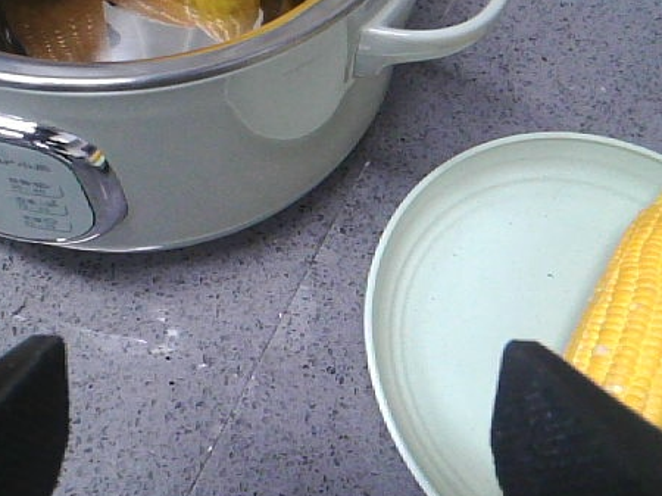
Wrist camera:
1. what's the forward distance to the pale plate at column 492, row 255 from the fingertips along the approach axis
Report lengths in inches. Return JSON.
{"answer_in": 8.0}
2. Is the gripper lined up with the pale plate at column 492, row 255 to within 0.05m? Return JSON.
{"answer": false}
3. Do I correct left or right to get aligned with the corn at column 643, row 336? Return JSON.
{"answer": "right"}
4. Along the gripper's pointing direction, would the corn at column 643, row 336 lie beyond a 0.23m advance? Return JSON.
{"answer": false}
